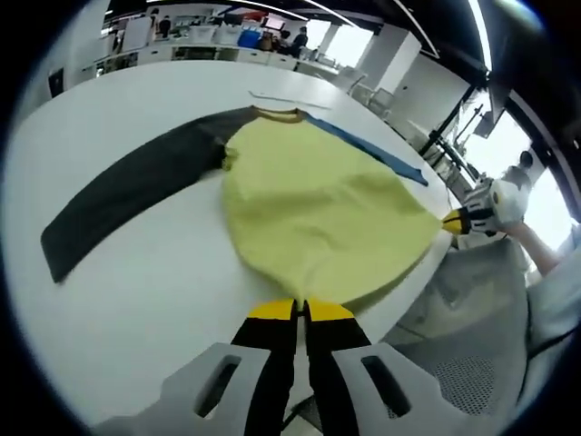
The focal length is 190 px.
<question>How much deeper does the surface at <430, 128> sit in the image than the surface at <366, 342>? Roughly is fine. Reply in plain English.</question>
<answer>Seen from the camera, the surface at <430, 128> lies further off than the surface at <366, 342> by about 351 centimetres.</answer>
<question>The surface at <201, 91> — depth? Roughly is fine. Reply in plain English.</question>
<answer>Along the camera's viewing axis, the surface at <201, 91> is 38 centimetres out.</answer>
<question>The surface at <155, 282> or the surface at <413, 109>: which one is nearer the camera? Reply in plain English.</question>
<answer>Of the surface at <155, 282> and the surface at <413, 109>, the shallower in depth is the surface at <155, 282>.</answer>
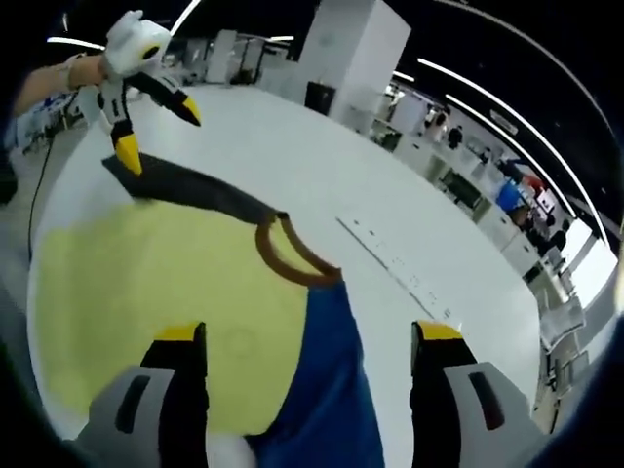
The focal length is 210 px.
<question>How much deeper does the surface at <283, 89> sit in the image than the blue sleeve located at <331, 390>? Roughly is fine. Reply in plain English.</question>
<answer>Seen from the camera, the surface at <283, 89> lies further off than the blue sleeve located at <331, 390> by about 265 centimetres.</answer>
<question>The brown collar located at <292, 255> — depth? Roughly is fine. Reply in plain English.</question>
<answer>Along the camera's viewing axis, the brown collar located at <292, 255> is 27 centimetres out.</answer>
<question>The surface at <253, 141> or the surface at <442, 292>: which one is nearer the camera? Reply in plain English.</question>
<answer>Of the surface at <253, 141> and the surface at <442, 292>, the shallower in depth is the surface at <442, 292>.</answer>
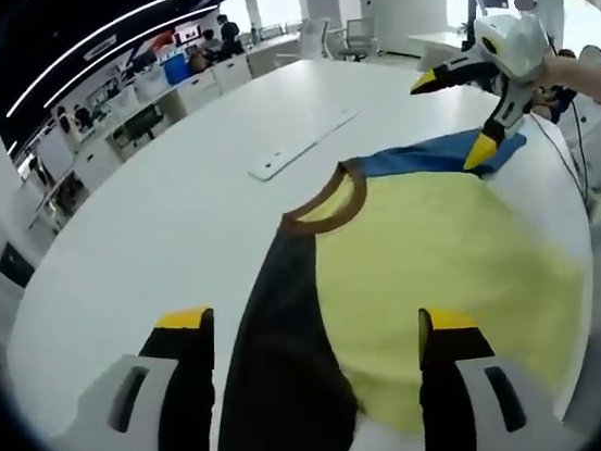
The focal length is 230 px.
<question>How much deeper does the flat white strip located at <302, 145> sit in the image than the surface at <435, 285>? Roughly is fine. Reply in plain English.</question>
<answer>Seen from the camera, the flat white strip located at <302, 145> lies further off than the surface at <435, 285> by about 21 centimetres.</answer>
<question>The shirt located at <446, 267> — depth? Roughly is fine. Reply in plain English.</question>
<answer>Along the camera's viewing axis, the shirt located at <446, 267> is 21 centimetres out.</answer>
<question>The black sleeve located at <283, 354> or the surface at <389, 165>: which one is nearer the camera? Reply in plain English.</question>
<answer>Of the black sleeve located at <283, 354> and the surface at <389, 165>, the shallower in depth is the black sleeve located at <283, 354>.</answer>
